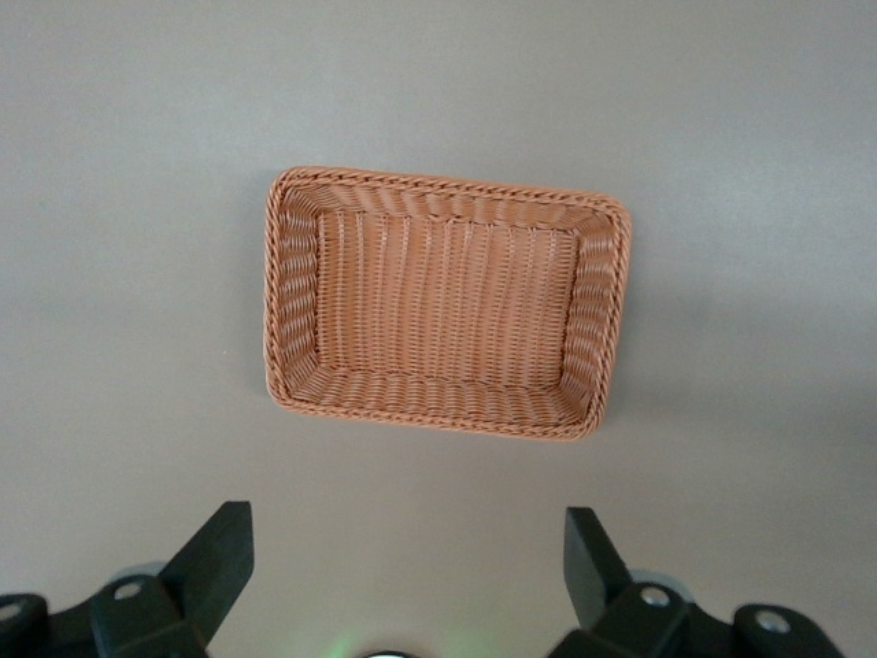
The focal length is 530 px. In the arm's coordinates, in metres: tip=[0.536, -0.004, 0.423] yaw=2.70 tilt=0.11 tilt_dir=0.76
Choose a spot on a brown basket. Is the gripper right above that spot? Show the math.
Brown basket: at (436, 302)
Spot straight below the gripper: (448, 319)
Offset right in the image ~ -0.012 m
Offset up in the image ~ 0.020 m
Image right, in the arm's axes = (cos(yaw), sin(yaw)) = (cos(2.70), sin(2.70)) = (-0.904, 0.427)
Image up, in the arm's axes = (-sin(yaw), cos(yaw)) = (-0.427, -0.904)
Move = offset right * image right + offset up * image up = -0.012 * (-0.904, 0.427) + 0.020 * (-0.427, -0.904) = (0.002, -0.023) m
New position = tip + move = (0.536, -0.004) + (0.002, -0.023) = (0.538, -0.027) m
Length of the move = sqrt(0.002**2 + (-0.023)**2) = 0.023 m
Lined up (within 0.02 m)? 0.023 >= 0.02, so no
